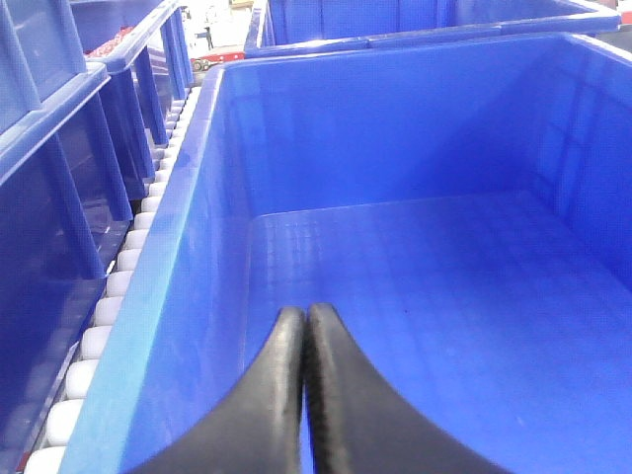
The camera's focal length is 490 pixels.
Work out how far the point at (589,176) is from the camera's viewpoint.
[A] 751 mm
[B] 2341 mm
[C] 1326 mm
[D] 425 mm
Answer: D
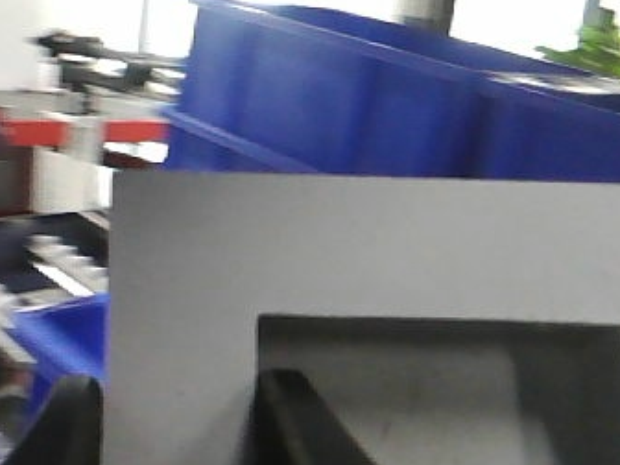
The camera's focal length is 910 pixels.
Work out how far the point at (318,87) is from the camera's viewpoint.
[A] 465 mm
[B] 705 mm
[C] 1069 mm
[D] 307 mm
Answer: C
